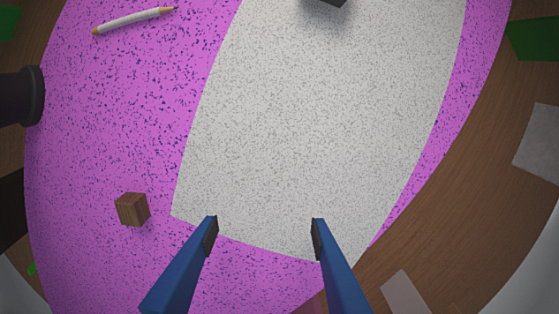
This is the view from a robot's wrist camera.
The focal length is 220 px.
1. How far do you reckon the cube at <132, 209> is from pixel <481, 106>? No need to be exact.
about 152 cm
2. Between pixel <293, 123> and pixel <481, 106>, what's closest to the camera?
pixel <293, 123>
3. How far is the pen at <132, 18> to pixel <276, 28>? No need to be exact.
about 14 cm
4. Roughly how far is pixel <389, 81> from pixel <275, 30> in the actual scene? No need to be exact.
about 12 cm
